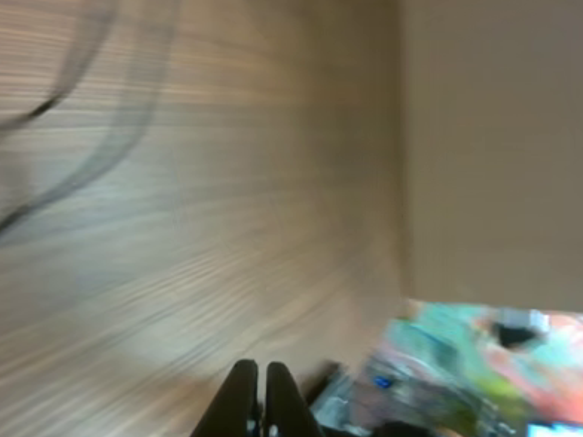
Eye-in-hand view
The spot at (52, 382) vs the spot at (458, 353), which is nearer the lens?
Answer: It's the spot at (52, 382).
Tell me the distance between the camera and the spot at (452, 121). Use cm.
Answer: Roughly 87.6 centimeters.
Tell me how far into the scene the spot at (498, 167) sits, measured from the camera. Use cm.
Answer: It's about 85.4 centimeters away.
